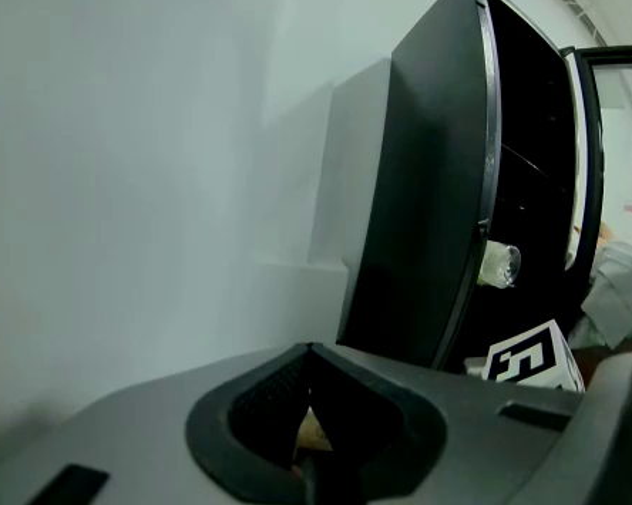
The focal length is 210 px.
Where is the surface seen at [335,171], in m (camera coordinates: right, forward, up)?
(0.054, 0.565, 0.222)

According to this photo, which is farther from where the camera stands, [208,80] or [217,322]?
[217,322]

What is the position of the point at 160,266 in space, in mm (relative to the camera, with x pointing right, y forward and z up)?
(-316, 377, -33)

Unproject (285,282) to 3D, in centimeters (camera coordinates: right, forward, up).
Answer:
(-7.4, 52.0, -7.4)

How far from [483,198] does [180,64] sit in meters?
0.581

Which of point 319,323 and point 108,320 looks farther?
point 319,323

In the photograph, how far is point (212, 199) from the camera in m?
0.405

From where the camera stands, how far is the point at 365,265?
0.598 meters

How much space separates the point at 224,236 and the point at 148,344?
0.289 m

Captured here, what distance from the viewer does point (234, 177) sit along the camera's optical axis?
414mm

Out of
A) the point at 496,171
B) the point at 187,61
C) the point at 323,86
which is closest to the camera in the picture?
the point at 496,171

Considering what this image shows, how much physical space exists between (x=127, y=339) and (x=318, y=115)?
0.648 meters

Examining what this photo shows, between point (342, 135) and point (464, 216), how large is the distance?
1.332ft

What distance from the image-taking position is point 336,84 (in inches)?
19.93

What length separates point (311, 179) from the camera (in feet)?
1.599

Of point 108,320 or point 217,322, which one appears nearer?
point 108,320

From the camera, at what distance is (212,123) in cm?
36.5

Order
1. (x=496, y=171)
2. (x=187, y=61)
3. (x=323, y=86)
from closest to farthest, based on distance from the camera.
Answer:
(x=496, y=171), (x=187, y=61), (x=323, y=86)

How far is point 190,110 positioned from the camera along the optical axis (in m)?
0.338

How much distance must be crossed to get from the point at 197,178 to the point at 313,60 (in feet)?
1.326

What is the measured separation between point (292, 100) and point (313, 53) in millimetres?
148

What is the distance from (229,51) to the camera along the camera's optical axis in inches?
13.04

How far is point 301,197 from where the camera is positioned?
0.493 metres
